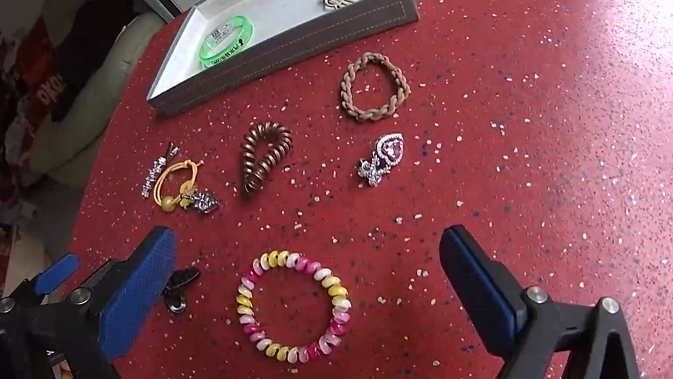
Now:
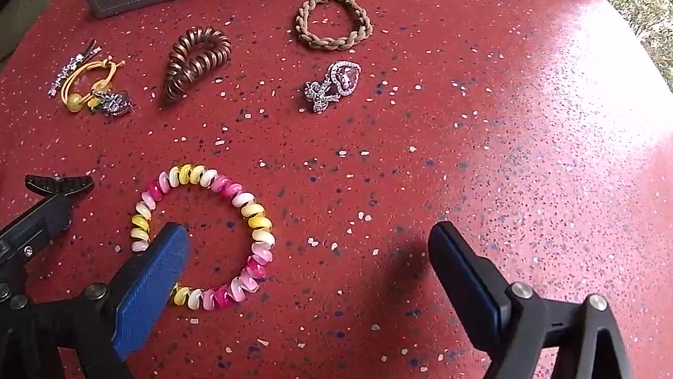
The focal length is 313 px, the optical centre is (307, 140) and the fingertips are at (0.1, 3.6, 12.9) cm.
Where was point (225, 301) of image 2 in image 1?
[316, 354]
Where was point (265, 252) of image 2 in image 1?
[343, 314]
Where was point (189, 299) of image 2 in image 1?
[289, 355]
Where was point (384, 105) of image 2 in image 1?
[430, 165]
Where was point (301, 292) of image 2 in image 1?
[375, 341]
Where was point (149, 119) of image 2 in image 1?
[235, 212]
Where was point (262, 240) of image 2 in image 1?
[340, 305]
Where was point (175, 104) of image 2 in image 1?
[255, 196]
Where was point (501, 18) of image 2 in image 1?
[531, 28]
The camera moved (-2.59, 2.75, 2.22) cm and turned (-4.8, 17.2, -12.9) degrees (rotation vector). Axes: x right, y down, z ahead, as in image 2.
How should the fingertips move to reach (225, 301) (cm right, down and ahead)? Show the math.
Match in image 1: (316, 354)
Lens distortion: large, but it has little effect on this depth
Corrected for the turn = (316, 354) rotated by (4.8, -17.2, 12.9) degrees = (176, 315)
Disparity in x = 176 - 225 = -49 px
Pixels from centre = 176 - 307 = -131 px
Depth = (focal length · move right - pixels from centre · move ahead) / disparity = (313 · (-2.59) - (-131) · 2.22) / (-49) = (-810.67 - (-290.82)) / (-49) = -519.85 / (-49) = 10.6 cm
Right of the camera ≈ -3.1 cm
Down from the camera ≈ 6.2 cm
From the fingertips = (right, down, depth) - fingertips = (-3.1, 6.2, 10.6) - (0.1, 3.6, 12.9) = (-3.2, 2.6, -2.3) cm
Would the fingertips close on that exact spot? no
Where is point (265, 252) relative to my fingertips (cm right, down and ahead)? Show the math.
Match in image 1: (343, 314)
Lens distortion: large, but it has little effect on this depth
Corrected for the turn = (343, 314) rotated by (4.8, -17.2, 12.9) degrees = (213, 279)
Disparity in x = 213 - 265 = -52 px
Pixels from centre = 213 - 307 = -94 px
Depth = (focal length · move right - pixels from centre · move ahead) / disparity = (313 · (-2.59) - (-94) · 2.22) / (-52) = (-810.67 - (-208.68)) / (-52) = -601.99 / (-52) = 11.6 cm
Right of the camera ≈ -1.6 cm
Down from the camera ≈ 4.4 cm
From the fingertips = (right, down, depth) - fingertips = (-1.6, 4.4, 11.6) - (0.1, 3.6, 12.9) = (-1.7, 0.8, -1.3) cm
Would the fingertips close on that exact spot? yes
